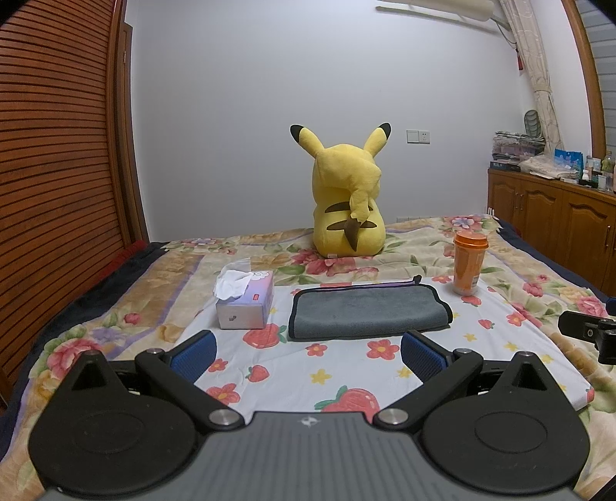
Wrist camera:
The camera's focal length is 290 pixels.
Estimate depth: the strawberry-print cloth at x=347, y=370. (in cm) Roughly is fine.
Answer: About 41cm
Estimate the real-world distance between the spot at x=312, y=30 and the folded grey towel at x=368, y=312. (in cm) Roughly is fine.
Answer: About 190cm
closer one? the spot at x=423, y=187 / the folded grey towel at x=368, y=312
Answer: The folded grey towel at x=368, y=312
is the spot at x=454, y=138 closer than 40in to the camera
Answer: No
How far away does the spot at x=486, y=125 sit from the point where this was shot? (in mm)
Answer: About 1660mm
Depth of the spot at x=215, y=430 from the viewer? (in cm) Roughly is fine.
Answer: About 6cm
